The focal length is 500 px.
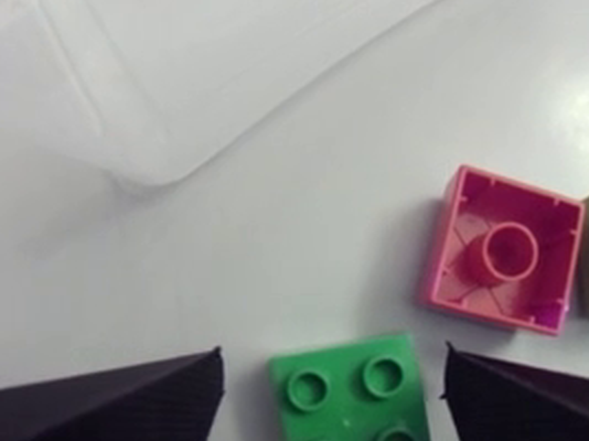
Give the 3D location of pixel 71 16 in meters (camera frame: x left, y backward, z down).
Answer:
(0.078, -0.151, -0.070)

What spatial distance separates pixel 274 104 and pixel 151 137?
37 mm

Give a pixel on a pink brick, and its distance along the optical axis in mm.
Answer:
(504, 250), 107 mm

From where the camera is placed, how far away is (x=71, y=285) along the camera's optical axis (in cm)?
13.3

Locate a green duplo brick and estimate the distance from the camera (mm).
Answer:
[354, 409], 101 mm

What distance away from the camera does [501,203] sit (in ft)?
0.351

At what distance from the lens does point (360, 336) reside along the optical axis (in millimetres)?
123

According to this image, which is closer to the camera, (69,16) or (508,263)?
(508,263)

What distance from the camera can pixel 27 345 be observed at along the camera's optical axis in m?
0.132

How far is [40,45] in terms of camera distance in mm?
151

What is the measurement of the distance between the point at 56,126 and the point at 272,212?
76mm

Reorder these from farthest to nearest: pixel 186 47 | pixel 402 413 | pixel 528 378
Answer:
pixel 186 47 > pixel 402 413 > pixel 528 378

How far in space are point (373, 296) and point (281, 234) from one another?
29 millimetres

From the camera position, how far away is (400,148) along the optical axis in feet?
0.430

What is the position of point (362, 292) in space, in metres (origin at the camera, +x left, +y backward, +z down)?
(-0.017, -0.125, 0.018)

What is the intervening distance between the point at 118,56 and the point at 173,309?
8.0 cm

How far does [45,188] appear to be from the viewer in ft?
0.460

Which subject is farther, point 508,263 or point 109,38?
point 109,38

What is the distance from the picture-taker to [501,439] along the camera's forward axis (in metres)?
0.073
